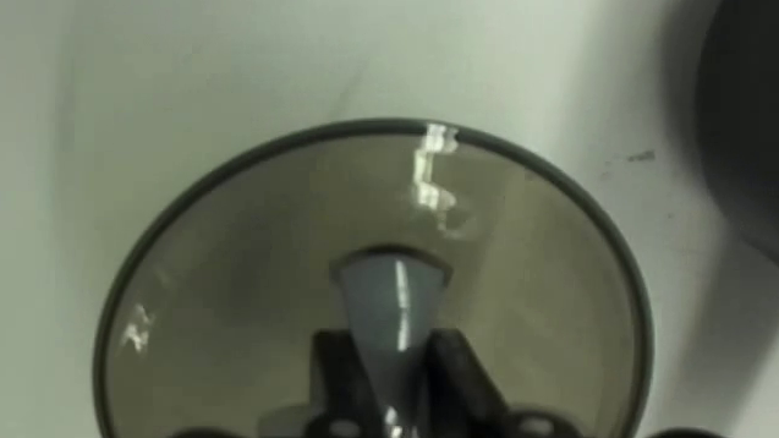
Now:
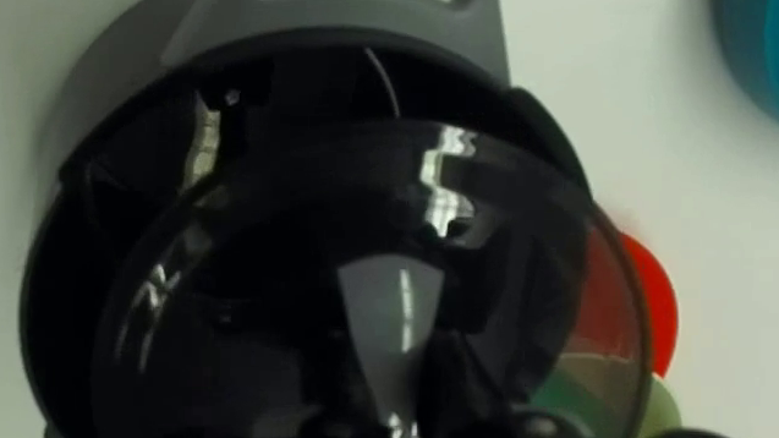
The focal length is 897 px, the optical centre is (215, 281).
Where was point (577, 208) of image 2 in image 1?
moved
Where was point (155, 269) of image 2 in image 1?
moved
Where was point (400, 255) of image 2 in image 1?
moved
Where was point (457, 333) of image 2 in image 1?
moved
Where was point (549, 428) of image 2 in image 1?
on the gripper
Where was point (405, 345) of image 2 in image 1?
moved
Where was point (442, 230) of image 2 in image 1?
moved
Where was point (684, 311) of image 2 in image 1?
out of view
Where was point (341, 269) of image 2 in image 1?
moved
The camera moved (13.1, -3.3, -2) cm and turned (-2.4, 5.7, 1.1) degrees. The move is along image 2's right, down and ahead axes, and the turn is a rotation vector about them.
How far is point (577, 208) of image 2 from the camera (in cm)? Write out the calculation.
Same point in image 1: it moved, so can't triangulate
Depth ≈ 15.6 cm
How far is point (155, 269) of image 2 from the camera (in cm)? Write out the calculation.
Same point in image 1: it moved, so can't triangulate
Depth ≈ 15.3 cm
